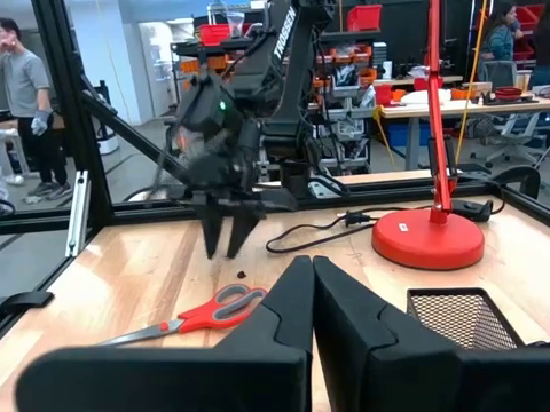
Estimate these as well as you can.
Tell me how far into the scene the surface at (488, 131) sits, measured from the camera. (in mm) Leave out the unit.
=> 3394
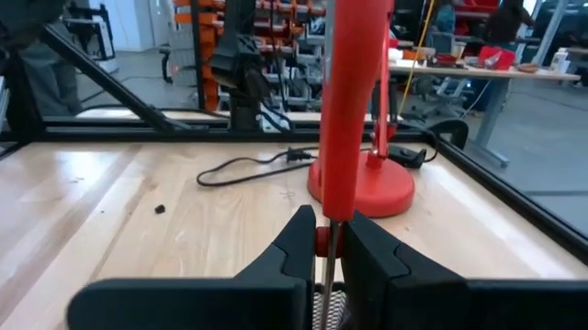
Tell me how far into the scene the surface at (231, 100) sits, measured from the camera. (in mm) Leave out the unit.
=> 522
